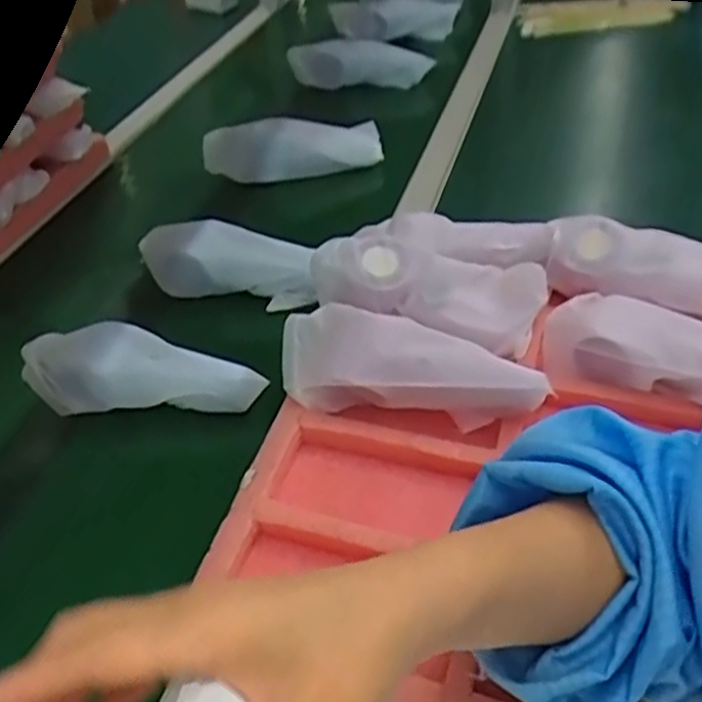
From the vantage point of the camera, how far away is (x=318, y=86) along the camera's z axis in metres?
1.096

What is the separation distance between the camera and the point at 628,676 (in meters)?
0.325

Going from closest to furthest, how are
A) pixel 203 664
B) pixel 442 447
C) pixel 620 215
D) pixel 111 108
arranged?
pixel 203 664, pixel 442 447, pixel 111 108, pixel 620 215

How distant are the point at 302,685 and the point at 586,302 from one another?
1.366 ft

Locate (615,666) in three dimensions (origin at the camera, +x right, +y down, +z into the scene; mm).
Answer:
(117, 140, 324)

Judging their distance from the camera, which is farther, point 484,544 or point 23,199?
point 23,199

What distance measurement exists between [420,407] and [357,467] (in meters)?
0.062

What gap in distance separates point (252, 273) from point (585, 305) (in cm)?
31.2

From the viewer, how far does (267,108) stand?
1633mm

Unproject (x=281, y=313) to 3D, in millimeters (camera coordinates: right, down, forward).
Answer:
(-65, -35, 693)

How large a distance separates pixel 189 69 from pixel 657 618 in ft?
3.662

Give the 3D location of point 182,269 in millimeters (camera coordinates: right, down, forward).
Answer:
(-162, -78, 704)

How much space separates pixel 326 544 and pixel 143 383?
213 mm

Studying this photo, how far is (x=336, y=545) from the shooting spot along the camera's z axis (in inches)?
18.23

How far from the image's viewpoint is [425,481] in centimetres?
51.0

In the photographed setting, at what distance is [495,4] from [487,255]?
3.072 feet

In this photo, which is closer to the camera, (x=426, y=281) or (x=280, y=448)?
(x=280, y=448)

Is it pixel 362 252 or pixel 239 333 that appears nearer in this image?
pixel 362 252

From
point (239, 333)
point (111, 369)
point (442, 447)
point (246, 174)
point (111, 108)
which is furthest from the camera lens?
point (111, 108)

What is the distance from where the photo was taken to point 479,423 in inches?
21.29

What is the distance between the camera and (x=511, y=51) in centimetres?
124.5

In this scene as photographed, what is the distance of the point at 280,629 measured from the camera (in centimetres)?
23.9

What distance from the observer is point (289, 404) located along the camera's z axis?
55.3 cm
